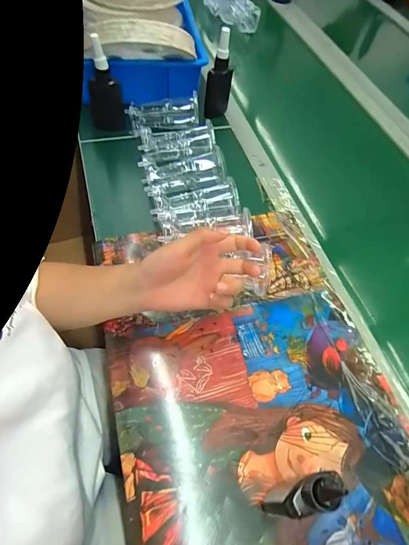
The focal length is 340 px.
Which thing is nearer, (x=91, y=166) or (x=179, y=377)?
(x=179, y=377)

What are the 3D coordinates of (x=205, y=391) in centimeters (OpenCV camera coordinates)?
(0.1, 14.2, 40.3)

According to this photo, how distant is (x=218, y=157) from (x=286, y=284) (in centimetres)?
22.9

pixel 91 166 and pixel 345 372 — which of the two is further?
pixel 91 166

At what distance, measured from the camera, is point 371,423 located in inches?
15.79

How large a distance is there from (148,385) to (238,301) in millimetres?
164

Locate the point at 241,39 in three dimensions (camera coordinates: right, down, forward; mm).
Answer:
(104, -648, 952)

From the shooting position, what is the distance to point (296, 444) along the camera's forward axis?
0.38m

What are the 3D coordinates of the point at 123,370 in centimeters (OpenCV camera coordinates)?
(-9.7, 11.8, 41.0)

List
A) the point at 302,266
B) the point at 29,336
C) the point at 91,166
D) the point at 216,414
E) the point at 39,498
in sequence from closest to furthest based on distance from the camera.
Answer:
the point at 39,498
the point at 29,336
the point at 216,414
the point at 302,266
the point at 91,166

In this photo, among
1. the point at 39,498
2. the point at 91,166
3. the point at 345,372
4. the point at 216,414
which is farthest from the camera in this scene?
the point at 91,166

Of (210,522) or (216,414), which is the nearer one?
(210,522)

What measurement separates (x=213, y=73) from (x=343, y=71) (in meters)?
0.42

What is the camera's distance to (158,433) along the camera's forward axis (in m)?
0.37

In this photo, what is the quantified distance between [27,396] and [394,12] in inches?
60.62

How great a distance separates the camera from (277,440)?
0.38 meters

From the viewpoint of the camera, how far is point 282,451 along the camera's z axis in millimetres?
376

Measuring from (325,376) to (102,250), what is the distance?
350mm

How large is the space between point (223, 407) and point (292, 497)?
131 mm

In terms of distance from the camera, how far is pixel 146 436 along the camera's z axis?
0.37 metres

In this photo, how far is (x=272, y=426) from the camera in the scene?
39.0 centimetres

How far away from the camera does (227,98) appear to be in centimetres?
71.7

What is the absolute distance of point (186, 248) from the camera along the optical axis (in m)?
0.35
